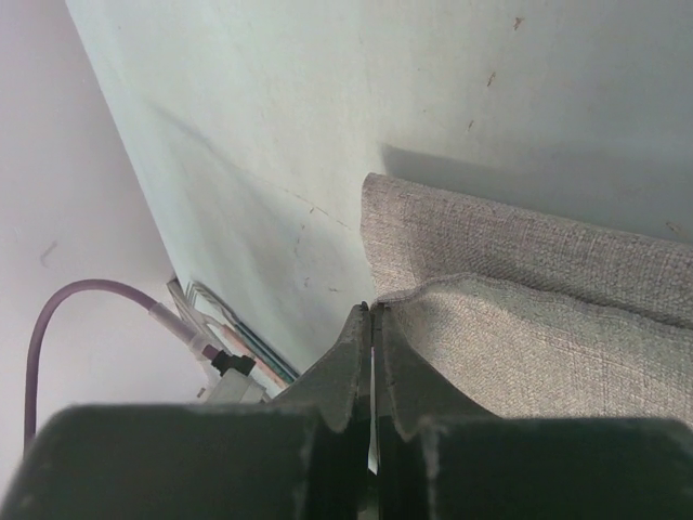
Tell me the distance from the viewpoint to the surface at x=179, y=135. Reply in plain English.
The depth is 347 mm.
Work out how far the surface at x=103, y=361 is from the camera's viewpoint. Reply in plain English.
That's 715 mm.
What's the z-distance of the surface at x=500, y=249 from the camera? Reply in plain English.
About 124 mm from the camera.
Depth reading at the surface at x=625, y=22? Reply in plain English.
Approximately 87 mm.
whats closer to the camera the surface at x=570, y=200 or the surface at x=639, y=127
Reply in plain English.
The surface at x=639, y=127 sits closer.
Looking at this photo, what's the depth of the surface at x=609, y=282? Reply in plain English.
102 mm, roughly.
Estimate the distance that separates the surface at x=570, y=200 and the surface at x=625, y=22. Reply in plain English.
Roughly 42 mm in a straight line.
